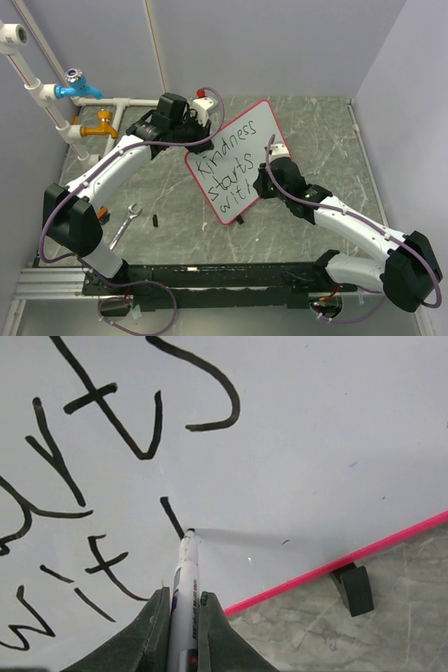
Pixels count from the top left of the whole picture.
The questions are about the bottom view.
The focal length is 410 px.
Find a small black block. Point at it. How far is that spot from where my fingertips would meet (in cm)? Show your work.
Where the fingertips would meet: pixel (187, 600), depth: about 14.9 cm
Small black block: pixel (354, 587), depth: about 21.2 cm
Forward = object depth - fingertip depth = 21.2 - 14.9 = 6.3 cm
Right of the fingertips: about 8.4 cm
Down from the fingertips: about 0.2 cm
Straight-line distance = sqrt(forward^2 + right^2 + down^2) = sqrt(6.3^2 + 8.4^2 + 0.2^2) = 10.5 cm
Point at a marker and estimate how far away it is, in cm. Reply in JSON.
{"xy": [184, 573], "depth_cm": 15.5}
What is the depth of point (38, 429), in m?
0.148
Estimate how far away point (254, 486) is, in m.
0.180
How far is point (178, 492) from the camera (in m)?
0.176
